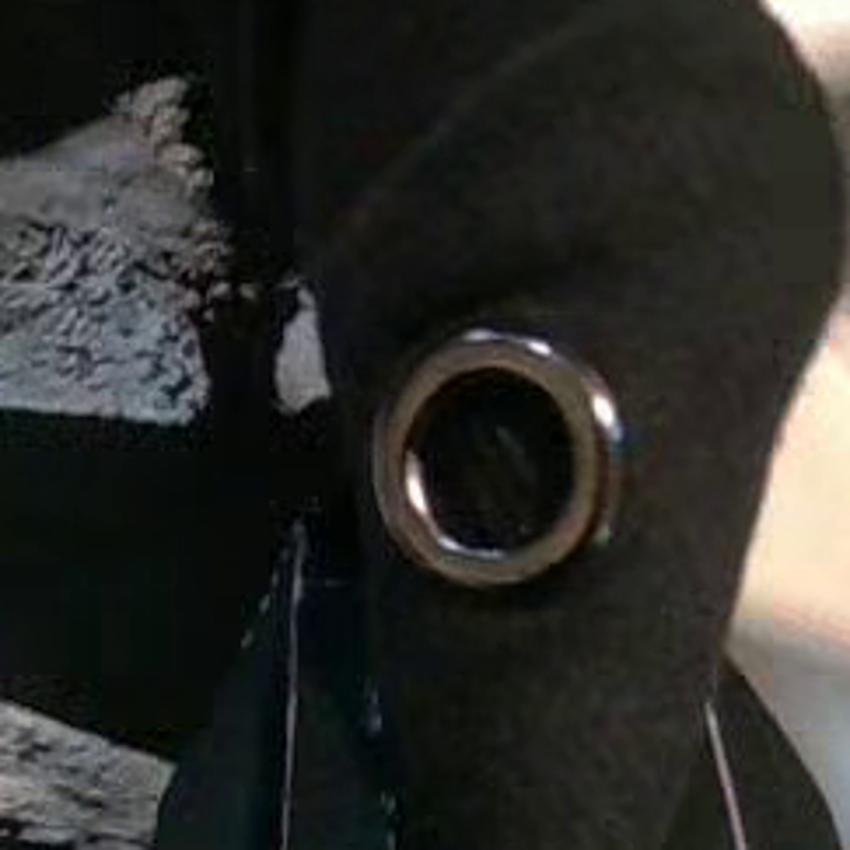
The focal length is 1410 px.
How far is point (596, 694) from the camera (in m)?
0.07
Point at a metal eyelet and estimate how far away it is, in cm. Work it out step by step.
Location: (515, 386)
Edges: (384, 513), (612, 399)
Apparent span = sqrt((612 - 384)^2 + (513 - 399)^2) = 255 px
Real span ≈ 1.3 cm
Distance from the camera = focal length * real span / apparent span = 1410 * 1.3 / 255 = 7.2 cm
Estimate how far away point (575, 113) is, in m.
0.07
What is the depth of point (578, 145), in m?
0.07
